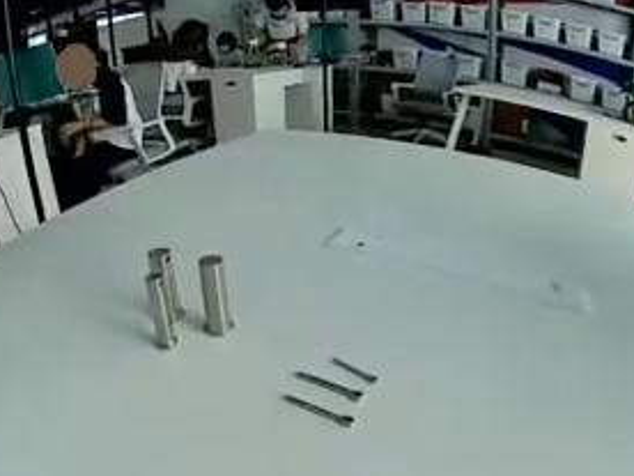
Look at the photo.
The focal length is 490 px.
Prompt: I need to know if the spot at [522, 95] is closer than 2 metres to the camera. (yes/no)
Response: no

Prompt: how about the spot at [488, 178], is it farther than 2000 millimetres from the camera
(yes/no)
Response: no

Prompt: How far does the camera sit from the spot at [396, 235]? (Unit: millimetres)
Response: 594 millimetres.

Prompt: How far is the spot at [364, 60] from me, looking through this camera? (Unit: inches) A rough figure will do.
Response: About 218 inches.

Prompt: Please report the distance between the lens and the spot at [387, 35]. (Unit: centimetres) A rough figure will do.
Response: Looks like 533 centimetres.

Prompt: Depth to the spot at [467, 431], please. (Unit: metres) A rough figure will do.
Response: About 0.30 metres.

